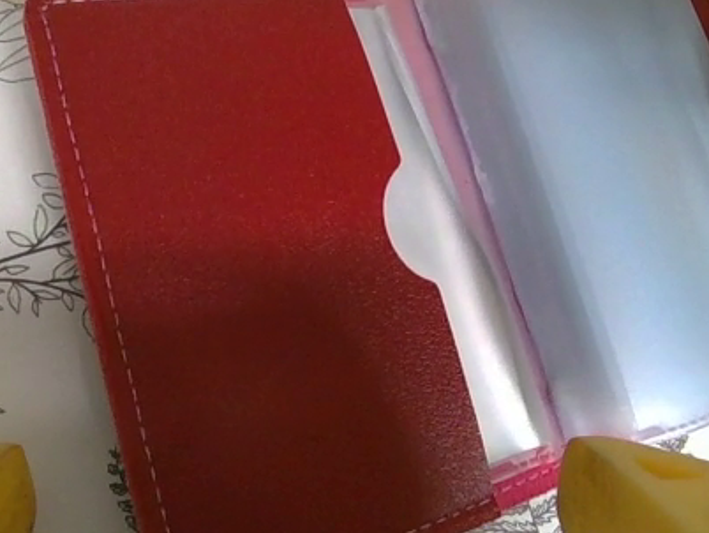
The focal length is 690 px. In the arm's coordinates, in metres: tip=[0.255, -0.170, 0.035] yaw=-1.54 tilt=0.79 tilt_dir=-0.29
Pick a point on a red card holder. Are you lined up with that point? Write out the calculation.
Red card holder: at (297, 422)
Where the gripper would land if lowered vertically: (273, 466)
Error right in the image ≈ 0.004 m
Error up in the image ≈ 0.006 m
Image right, in the arm's axes = (cos(yaw), sin(yaw)) = (cos(-1.54), sin(-1.54)) = (0.031, -1.000)
Image up, in the arm's axes = (-sin(yaw), cos(yaw)) = (1.000, 0.031)
Move = error right × image right + error up × image up = 0.004 × (0.031, -1.000) + 0.006 × (1.000, 0.031) = (0.006, -0.004) m
Goal = tip + move = (0.255, -0.170) + (0.006, -0.004) = (0.261, -0.174) m
Length of the move = √(0.006² + (-0.004)²) = 0.007 m
Lined up (within 0.02 m)? 0.007 < 0.02, so yes
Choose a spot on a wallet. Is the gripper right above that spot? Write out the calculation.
Wallet: at (413, 232)
Where the gripper would land if lowered vertically: (273, 466)
Error right in the image ≈ 0.026 m
Error up in the image ≈ 0.038 m
Image right, in the arm's axes = (cos(yaw), sin(yaw)) = (cos(-1.54), sin(-1.54)) = (0.031, -1.000)
Image up, in the arm's axes = (-sin(yaw), cos(yaw)) = (1.000, 0.031)
Move = error right × image right + error up × image up = 0.026 × (0.031, -1.000) + 0.038 × (1.000, 0.031) = (0.039, -0.025) m
Goal = tip + move = (0.255, -0.170) + (0.039, -0.025) = (0.294, -0.195) m
Length of the move = √(0.039² + (-0.025)²) = 0.046 m
Lined up (within 0.02 m)? 0.046 ≥ 0.02, so no
